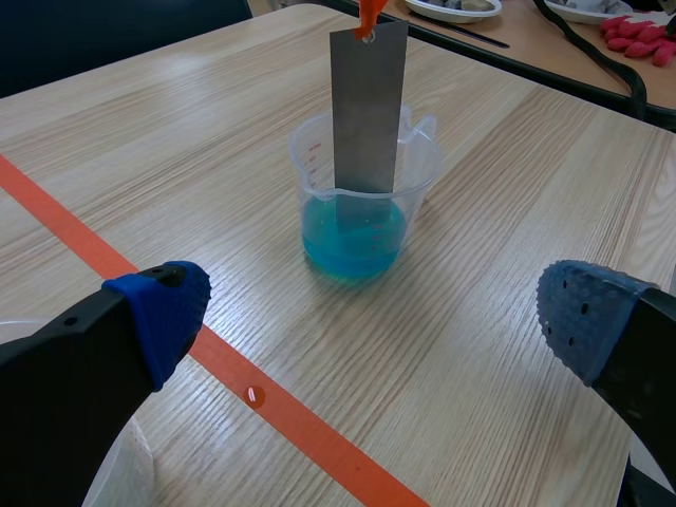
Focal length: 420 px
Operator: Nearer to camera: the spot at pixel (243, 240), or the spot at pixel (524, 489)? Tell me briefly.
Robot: The spot at pixel (524, 489) is closer.
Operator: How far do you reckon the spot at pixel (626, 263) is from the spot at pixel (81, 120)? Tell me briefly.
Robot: About 19.9 inches.
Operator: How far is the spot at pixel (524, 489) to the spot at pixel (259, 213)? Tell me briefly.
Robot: About 10.1 inches apart.
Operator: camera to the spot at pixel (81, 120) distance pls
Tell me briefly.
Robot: Its depth is about 15.6 inches.
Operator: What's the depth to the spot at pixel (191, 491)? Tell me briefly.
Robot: Somewhere near 8.0 inches.
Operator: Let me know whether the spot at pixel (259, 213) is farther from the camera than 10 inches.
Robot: Yes
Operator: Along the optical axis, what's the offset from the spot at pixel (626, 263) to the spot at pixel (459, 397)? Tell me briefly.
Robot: I'd say -3.5 inches.
